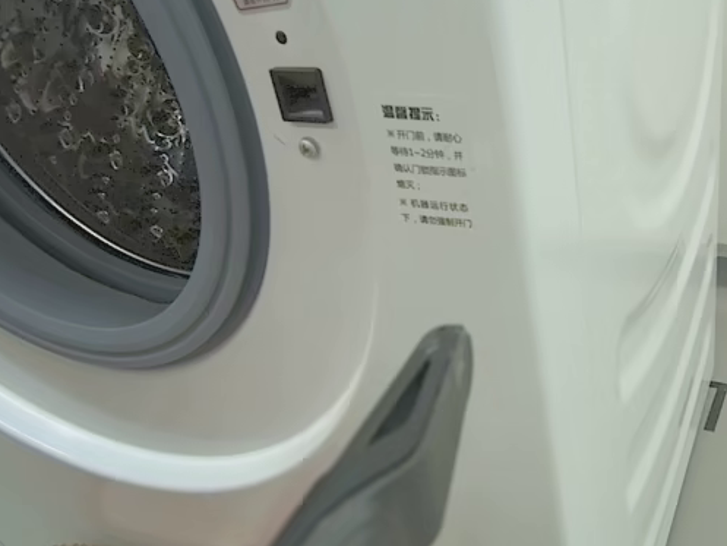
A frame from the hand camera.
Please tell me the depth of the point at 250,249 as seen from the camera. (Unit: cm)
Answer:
Approximately 36.4 cm
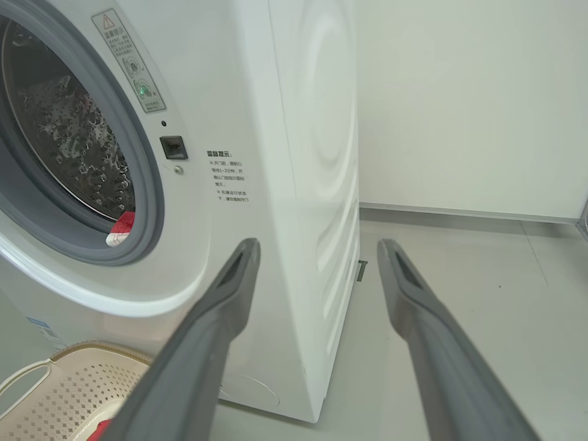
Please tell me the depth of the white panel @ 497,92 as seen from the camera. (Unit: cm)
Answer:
Approximately 67.8 cm
